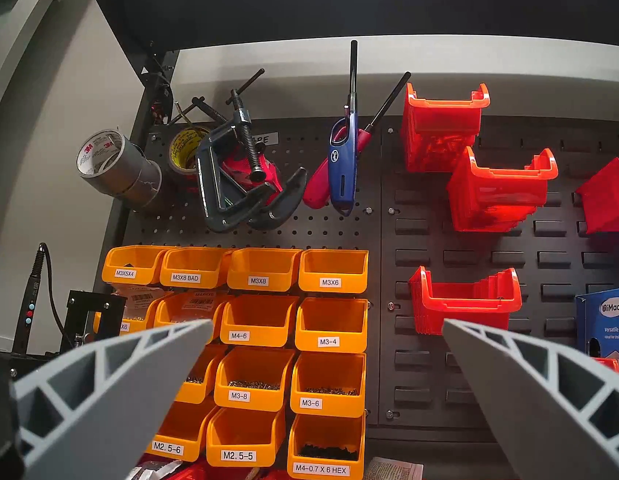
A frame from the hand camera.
Along the viewing direction, how far away is point (307, 361)?
A. 30.0 inches
B. 47.4 inches
C. 19.0 inches
C
What is the depth value of point (372, 94)?
A. 30.0 inches
B. 118.6 inches
C. 75.0 inches
D. 47.4 inches
A
which one is more distant point (137, 22) or point (220, 376)
A. point (137, 22)
B. point (220, 376)
A
